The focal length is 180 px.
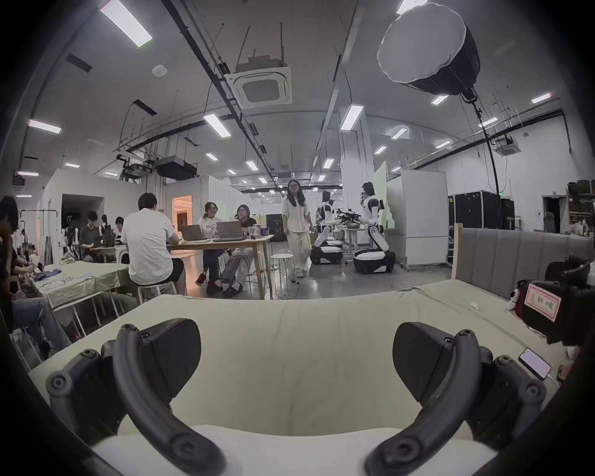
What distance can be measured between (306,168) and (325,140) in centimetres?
271.7

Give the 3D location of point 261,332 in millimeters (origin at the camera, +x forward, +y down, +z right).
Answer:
(594, 356, -139)

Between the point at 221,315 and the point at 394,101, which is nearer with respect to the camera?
the point at 221,315

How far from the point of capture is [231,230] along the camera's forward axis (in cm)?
199.0

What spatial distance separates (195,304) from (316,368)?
72.9 centimetres

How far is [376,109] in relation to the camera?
4820 mm

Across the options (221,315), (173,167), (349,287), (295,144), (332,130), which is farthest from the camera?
(295,144)

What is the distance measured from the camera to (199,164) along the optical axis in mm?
7180

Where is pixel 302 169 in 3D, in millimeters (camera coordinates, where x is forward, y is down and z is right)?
(8990, -3663, 252)

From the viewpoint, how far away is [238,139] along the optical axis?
6.538m

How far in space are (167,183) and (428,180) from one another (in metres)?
8.888

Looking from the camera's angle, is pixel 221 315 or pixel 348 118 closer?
pixel 221 315

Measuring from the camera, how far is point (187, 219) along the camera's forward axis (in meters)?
6.429

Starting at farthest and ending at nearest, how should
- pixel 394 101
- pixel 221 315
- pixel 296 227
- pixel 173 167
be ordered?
pixel 173 167 → pixel 394 101 → pixel 296 227 → pixel 221 315

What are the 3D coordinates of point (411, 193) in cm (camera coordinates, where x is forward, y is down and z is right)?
(259.5, -78.5, 196.7)

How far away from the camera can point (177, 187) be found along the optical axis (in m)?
6.103

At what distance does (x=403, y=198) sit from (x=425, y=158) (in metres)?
6.516

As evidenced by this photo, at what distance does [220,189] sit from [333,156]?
5.152 meters

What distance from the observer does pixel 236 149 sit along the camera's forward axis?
284.84 inches

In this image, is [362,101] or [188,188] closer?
[362,101]

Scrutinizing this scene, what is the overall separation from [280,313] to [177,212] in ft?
25.375

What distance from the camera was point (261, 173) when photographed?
843.7 centimetres

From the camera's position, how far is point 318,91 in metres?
4.042
